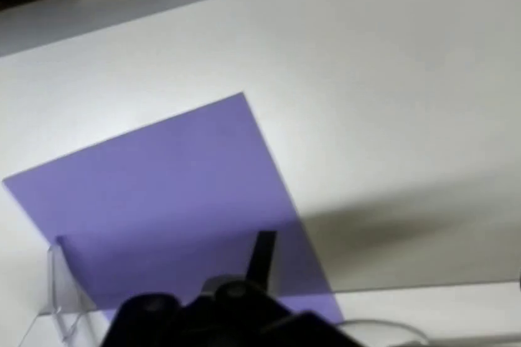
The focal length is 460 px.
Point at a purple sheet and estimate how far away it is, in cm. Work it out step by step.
Pixel: (165, 183)
Edges: (79, 284), (293, 204)
Apparent size = √((293 - 79)² + (284 - 204)²) = 228 px
Actual size ≈ 25.7 cm
Depth = focal length · actual size / apparent size = 460 · 25.7 / 228 = 51.9 cm
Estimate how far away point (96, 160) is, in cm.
45.3
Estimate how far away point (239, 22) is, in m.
0.415
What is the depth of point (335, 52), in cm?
43.7
